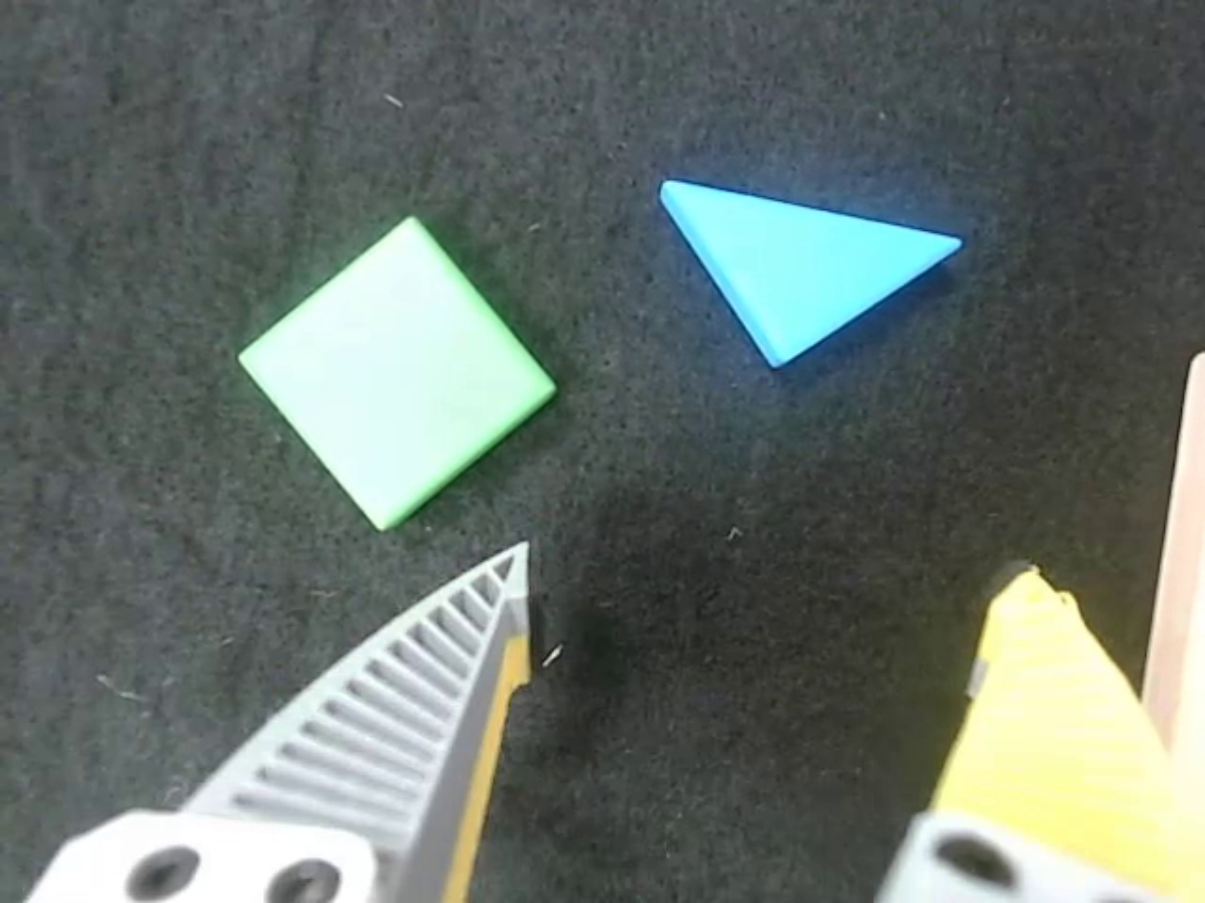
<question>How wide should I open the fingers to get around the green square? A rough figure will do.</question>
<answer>About 0.03 m.</answer>
